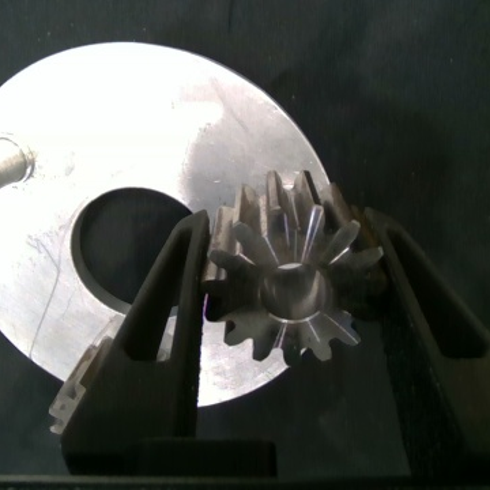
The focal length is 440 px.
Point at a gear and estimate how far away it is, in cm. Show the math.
Pixel: (286, 271)
Edges: (274, 347), (311, 182)
Size in pixels = sqrt((311 - 274)**2 + (347 - 182)**2) = 169 px
Actual size ~ 4.0 cm
Distance = focal length * actual size / size in pixels = 440 * 4.0 / 169 = 10.4 cm
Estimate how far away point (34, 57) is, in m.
0.137
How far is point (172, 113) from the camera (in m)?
0.137
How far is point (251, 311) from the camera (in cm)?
10.1
